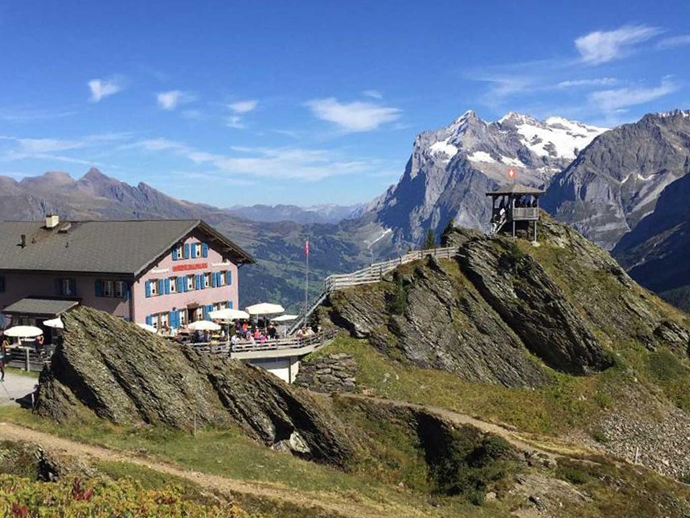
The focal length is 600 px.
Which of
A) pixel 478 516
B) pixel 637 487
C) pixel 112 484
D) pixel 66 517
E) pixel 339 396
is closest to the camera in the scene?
pixel 66 517

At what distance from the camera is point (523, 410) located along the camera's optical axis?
167 feet

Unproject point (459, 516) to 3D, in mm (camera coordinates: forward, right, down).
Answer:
(31400, 5947, 13318)

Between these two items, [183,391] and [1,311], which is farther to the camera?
[1,311]

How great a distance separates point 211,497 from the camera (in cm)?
2438

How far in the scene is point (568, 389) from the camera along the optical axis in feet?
178

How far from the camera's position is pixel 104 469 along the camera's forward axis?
26.3 metres

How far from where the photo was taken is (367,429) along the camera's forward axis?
42713 millimetres

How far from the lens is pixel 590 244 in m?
77.6

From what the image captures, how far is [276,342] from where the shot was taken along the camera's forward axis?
47644 millimetres

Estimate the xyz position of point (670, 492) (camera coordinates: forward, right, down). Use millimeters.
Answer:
(38268, 20411, 14625)

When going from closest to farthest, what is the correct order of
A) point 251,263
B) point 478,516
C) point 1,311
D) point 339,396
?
point 478,516 → point 339,396 → point 1,311 → point 251,263

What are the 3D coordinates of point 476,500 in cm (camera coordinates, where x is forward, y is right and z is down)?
(3448, 745, 1374)

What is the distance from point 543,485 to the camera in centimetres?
3611

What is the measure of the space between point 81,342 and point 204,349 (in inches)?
383

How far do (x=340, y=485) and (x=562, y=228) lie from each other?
53937 mm

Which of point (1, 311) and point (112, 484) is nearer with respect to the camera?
point (112, 484)

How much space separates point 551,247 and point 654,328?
13865 mm

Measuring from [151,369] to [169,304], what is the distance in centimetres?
1968

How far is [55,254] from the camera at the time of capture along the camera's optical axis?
58.0 metres

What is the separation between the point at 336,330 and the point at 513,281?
20663 mm

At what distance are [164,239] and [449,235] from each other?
1265 inches

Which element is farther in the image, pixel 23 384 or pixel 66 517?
pixel 23 384
